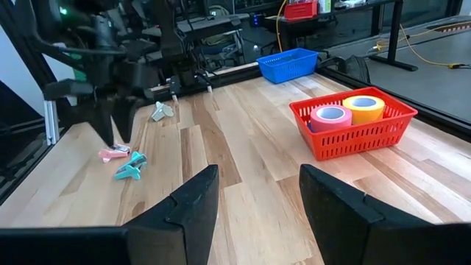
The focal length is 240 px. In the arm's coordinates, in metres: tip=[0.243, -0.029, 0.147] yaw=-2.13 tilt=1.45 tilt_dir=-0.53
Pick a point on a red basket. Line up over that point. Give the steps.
Red basket: pixel (353, 136)
Spot straight below the gripper: below the image
Error right in the image ≈ 0.130 m
Error up in the image ≈ 0.209 m
Image right, in the arm's axes = (cos(yaw), sin(yaw)) = (cos(-2.13), sin(-2.13)) = (-0.531, -0.848)
Image up, in the arm's axes = (-sin(yaw), cos(yaw)) = (0.848, -0.531)
Move = error right × image right + error up × image up = 0.130 × (-0.531, -0.848) + 0.209 × (0.848, -0.531) = (0.108, -0.221) m
Target = tip + move = (0.243, -0.029) + (0.108, -0.221) = (0.351, -0.250) m
Distance to move = √(0.108² + (-0.221)²) = 0.246 m
Lined up already (within 0.02 m)? 0.246 ≥ 0.02, so no
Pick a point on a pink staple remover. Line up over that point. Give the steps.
Pink staple remover: pixel (114, 154)
Spot straight below the gripper: below the image
Error right in the image ≈ -0.291 m
Error up in the image ≈ 0.309 m
Image right, in the arm's axes = (cos(yaw), sin(yaw)) = (cos(-2.13), sin(-2.13)) = (-0.531, -0.848)
Image up, in the arm's axes = (-sin(yaw), cos(yaw)) = (0.848, -0.531)
Move = error right × image right + error up × image up = -0.291 × (-0.531, -0.848) + 0.309 × (0.848, -0.531) = (0.417, 0.083) m
Target = tip + move = (0.243, -0.029) + (0.417, 0.083) = (0.660, 0.054) m
Distance to move = √(0.417² + 0.083²) = 0.425 m
Lined up already (within 0.02 m)? 0.425 ≥ 0.02, so no
